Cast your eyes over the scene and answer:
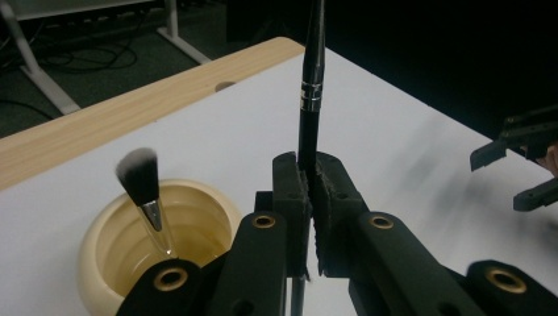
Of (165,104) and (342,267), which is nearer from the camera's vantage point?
(342,267)

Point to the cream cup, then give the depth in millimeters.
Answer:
(99, 250), 172 millimeters

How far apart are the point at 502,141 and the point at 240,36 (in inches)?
60.43

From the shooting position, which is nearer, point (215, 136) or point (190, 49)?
point (215, 136)

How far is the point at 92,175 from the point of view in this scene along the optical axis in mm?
305

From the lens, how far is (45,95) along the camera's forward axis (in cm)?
129.9

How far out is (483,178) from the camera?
427mm

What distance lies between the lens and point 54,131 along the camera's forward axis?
36.0 centimetres

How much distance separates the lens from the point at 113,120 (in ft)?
1.28

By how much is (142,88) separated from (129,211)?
30.1 centimetres

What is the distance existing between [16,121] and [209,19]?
1407 millimetres

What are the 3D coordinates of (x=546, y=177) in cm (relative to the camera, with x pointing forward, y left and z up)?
(45.6, -43.1, -3.0)

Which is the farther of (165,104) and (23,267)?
(165,104)

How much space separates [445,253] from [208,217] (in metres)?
0.27

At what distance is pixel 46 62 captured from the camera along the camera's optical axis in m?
1.46

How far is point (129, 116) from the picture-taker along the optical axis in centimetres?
40.0

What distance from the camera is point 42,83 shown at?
4.297 feet

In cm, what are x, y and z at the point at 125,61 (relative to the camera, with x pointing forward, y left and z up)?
(158.9, 85.9, 54.3)
